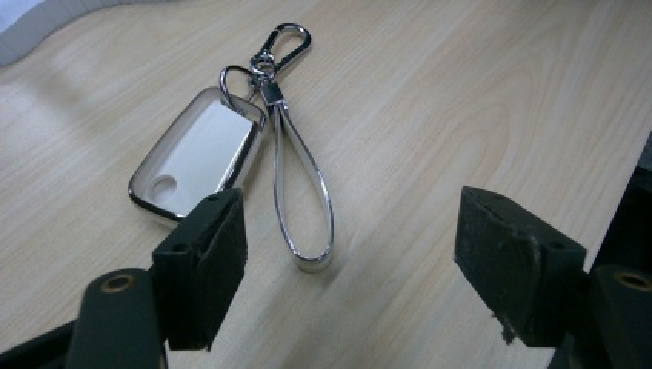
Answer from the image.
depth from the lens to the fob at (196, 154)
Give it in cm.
approx. 14.3 cm
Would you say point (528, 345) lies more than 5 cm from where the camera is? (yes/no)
yes
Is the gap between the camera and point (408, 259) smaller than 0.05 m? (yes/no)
no
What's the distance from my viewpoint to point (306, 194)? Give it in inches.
approx. 5.8 in
